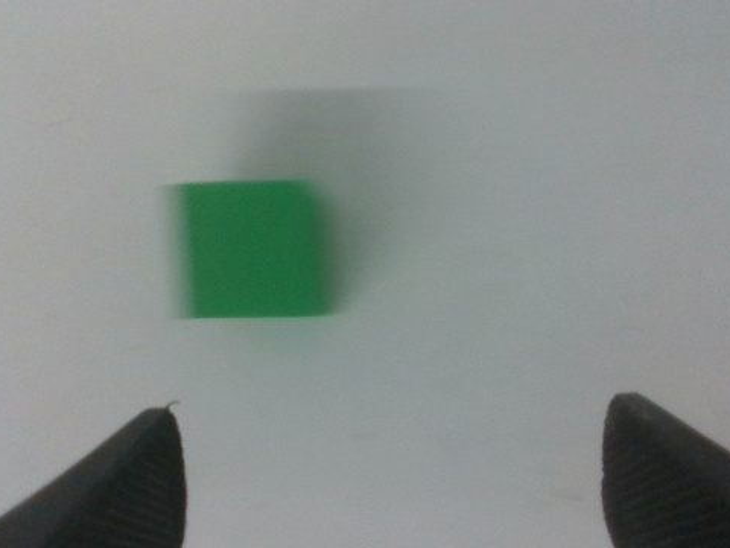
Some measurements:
Operator: camera to the green cube @ column 254, row 248 distance pls
Robot: about 9.5 in
Operator: depth of the surface at column 560, row 137
Robot: about 11.0 in
Operator: Judge whether the surface at column 224, row 148 lies more than 22 in away from the camera. Write 1 for yes and 0 for no.
Robot: 0
Operator: I want to know how far the surface at column 336, row 78 is from the camera.
Robot: about 11.5 in
Operator: In this picture, how far from the camera is the surface at column 425, row 305?
Robot: about 11.2 in
Operator: is the camera less than 7 in away from the surface at column 245, row 78
Write 1 for yes and 0 for no.
Robot: 0
Operator: From this vantage point, how far off is the surface at column 607, row 261?
Robot: about 10.8 in
